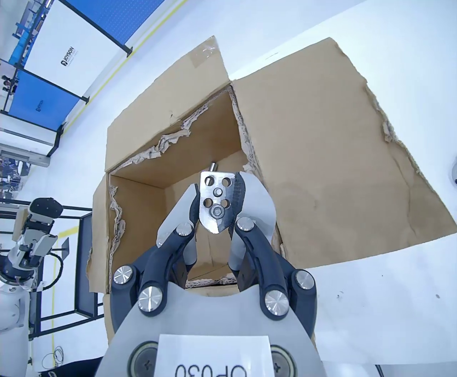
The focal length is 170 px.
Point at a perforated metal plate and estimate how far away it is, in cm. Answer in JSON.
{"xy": [216, 204], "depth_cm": 11.4}
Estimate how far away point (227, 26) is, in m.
1.460
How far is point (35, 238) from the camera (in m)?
0.322
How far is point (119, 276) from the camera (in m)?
0.073
